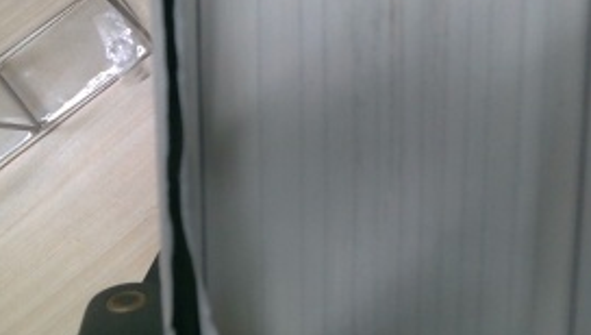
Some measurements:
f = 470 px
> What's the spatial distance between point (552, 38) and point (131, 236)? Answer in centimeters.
25.3 cm
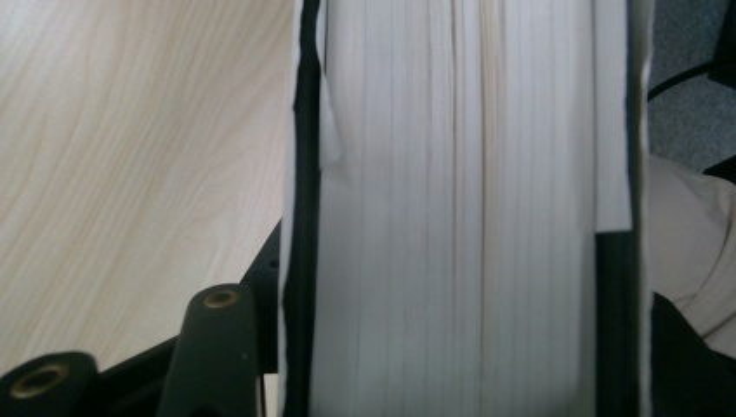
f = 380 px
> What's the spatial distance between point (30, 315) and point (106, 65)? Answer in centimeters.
17.3 cm
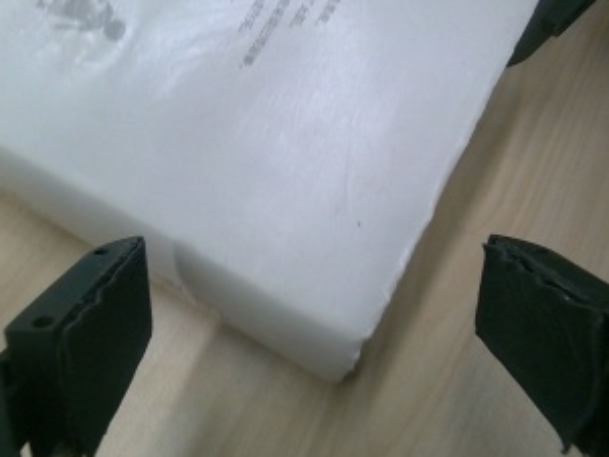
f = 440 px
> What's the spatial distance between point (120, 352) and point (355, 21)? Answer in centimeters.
11.2 cm
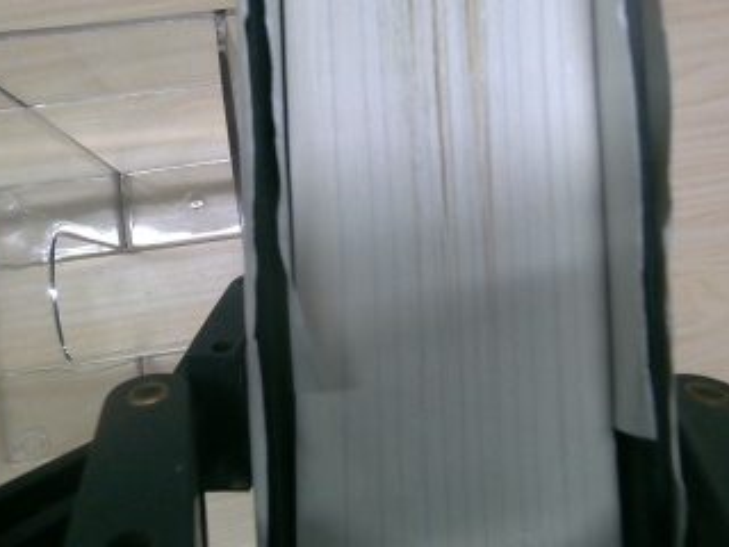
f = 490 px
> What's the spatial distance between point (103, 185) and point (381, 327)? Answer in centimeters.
24.2 cm
